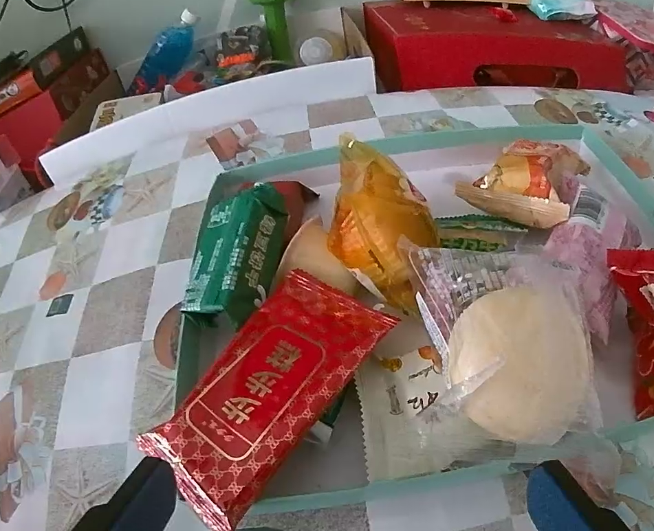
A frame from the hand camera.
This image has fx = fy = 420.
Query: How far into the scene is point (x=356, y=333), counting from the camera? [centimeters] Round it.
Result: 18 centimeters
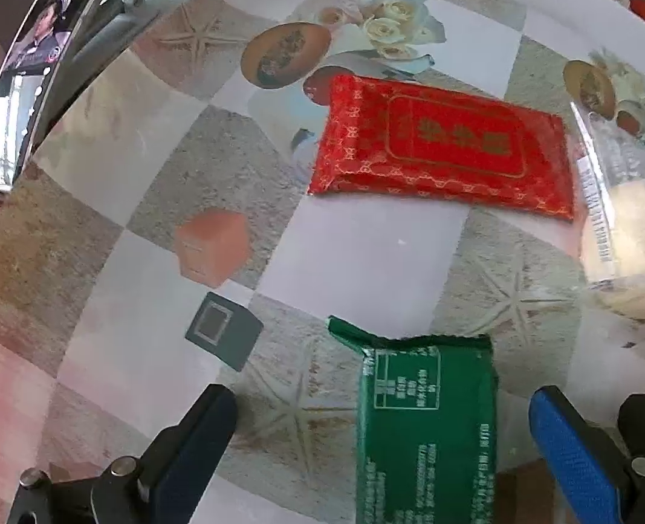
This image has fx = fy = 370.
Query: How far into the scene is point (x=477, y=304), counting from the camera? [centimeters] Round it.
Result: 13 centimeters
